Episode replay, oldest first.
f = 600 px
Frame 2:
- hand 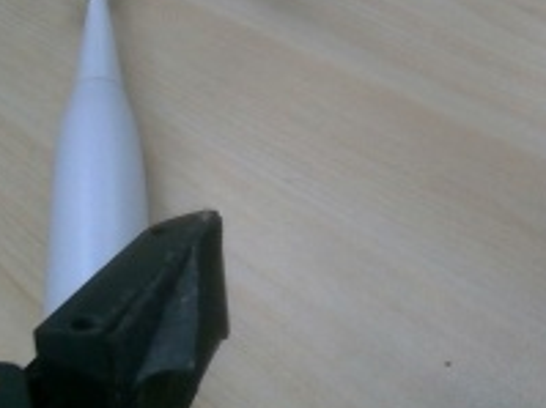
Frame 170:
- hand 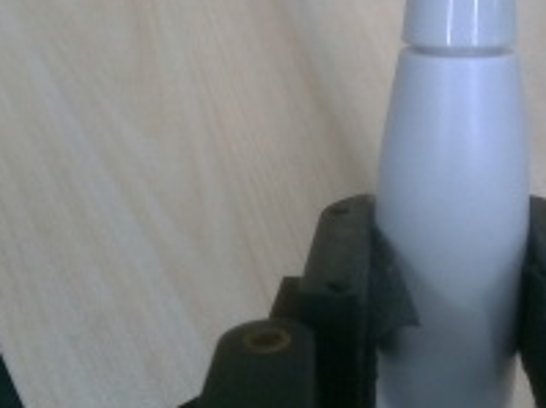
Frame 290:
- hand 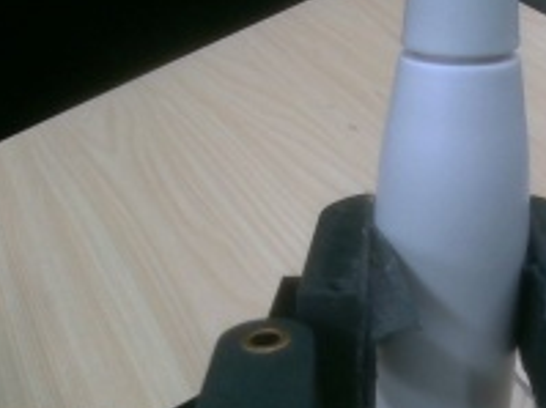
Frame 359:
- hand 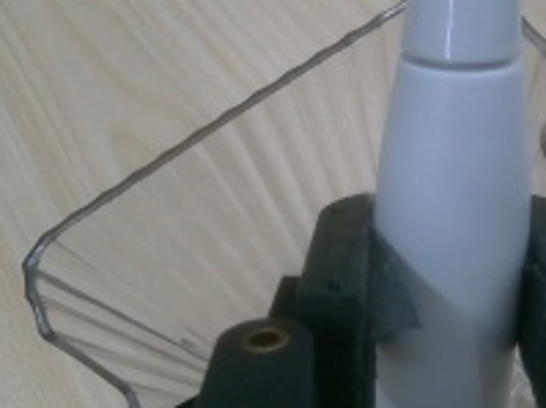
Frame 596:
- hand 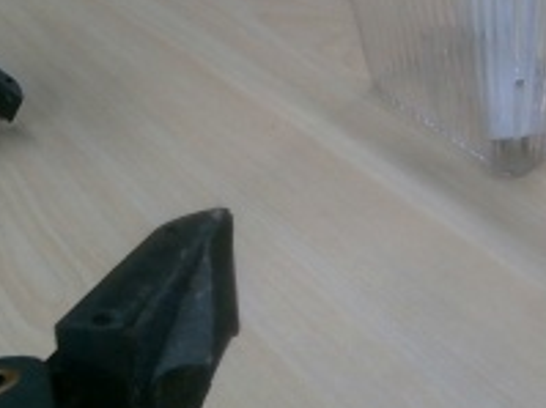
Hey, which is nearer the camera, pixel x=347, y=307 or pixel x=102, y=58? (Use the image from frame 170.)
pixel x=347, y=307
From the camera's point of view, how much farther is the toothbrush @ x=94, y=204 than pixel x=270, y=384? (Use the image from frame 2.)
approx. 2.4 cm
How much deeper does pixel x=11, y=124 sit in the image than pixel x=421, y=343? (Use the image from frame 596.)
approx. 15.6 cm
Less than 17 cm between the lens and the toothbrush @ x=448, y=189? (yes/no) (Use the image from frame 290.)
yes
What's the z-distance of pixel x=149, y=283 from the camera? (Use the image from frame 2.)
approx. 7.7 cm
